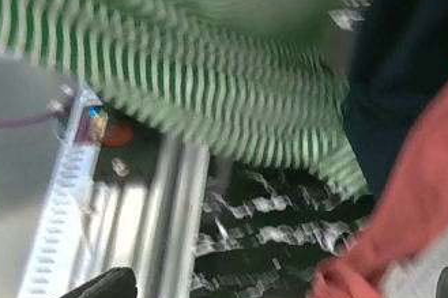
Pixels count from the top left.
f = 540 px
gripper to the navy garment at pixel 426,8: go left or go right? right
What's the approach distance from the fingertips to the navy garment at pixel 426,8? 27.1 cm
